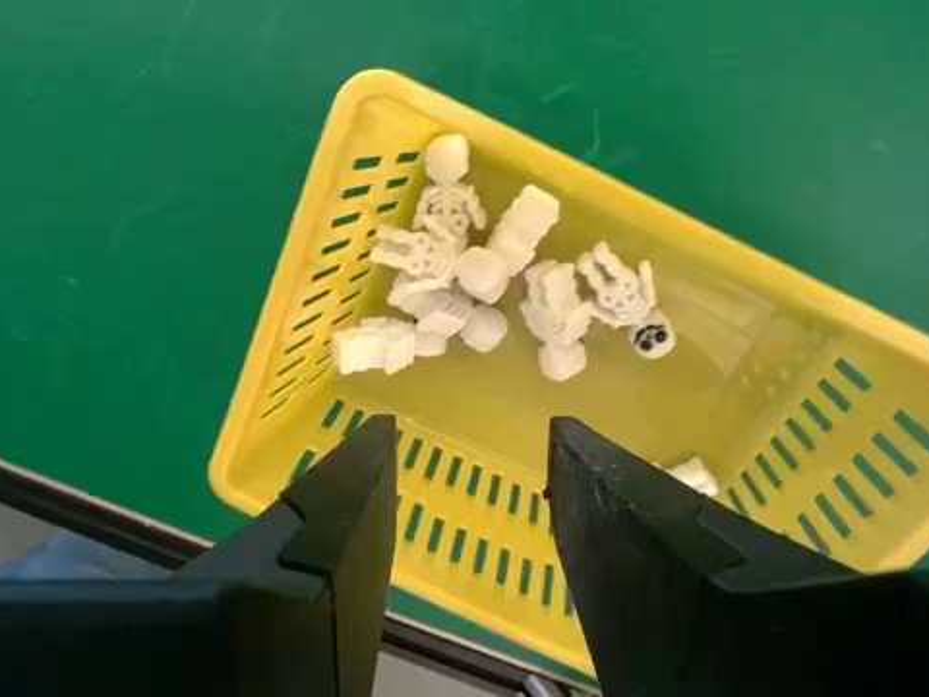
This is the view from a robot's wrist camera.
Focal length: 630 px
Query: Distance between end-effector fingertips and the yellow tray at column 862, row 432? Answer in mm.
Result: about 107 mm
